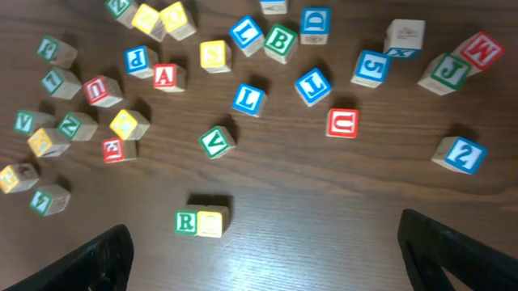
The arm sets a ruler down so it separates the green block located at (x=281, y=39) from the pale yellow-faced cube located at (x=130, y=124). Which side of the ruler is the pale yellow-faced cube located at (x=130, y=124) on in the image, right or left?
Left
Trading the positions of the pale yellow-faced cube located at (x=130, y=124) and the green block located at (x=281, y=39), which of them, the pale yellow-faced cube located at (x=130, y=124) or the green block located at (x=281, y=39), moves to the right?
The pale yellow-faced cube
